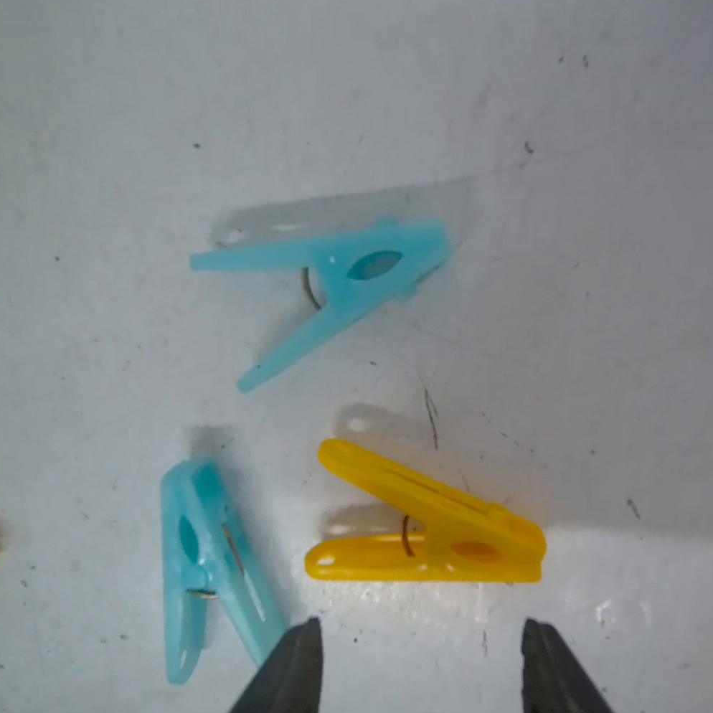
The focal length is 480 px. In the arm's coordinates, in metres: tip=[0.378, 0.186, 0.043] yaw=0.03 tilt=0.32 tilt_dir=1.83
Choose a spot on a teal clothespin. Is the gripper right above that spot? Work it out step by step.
Teal clothespin: pixel (211, 566)
Where the gripper would land: (434, 593)
Error right in the image ≈ -0.055 m
Error up in the image ≈ 0.003 m
Image right, in the arm's axes = (cos(yaw), sin(yaw)) = (cos(0.03), sin(0.03)) = (1.000, 0.030)
Image up, in the arm's axes = (-sin(yaw), cos(yaw)) = (-0.030, 1.000)
Move = error right · image right + error up · image up = -0.055 · (1.000, 0.030) + 0.003 · (-0.030, 1.000) = (-0.055, 0.001) m
New position = tip + move = (0.378, 0.186) + (-0.055, 0.001) = (0.323, 0.187) m
Distance to move = √((-0.055)² + 0.001²) = 0.055 m
Lined up (within 0.02 m)? 0.055 ≥ 0.02, so no
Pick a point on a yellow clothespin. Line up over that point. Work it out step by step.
Yellow clothespin: pixel (474, 545)
Where the gripper would land: (434, 593)
Error right in the image ≈ 0.009 m
Error up in the image ≈ 0.012 m
Image right, in the arm's axes = (cos(yaw), sin(yaw)) = (cos(0.03), sin(0.03)) = (1.000, 0.030)
Image up, in the arm's axes = (-sin(yaw), cos(yaw)) = (-0.030, 1.000)
Move = error right · image right + error up · image up = 0.009 · (1.000, 0.030) + 0.012 · (-0.030, 1.000) = (0.009, 0.012) m
New position = tip + move = (0.378, 0.186) + (0.009, 0.012) = (0.387, 0.198) m
Distance to move = √(0.009² + 0.012²) = 0.015 m
Lined up before moving (within 0.02 m)? 0.015 < 0.02, so yes
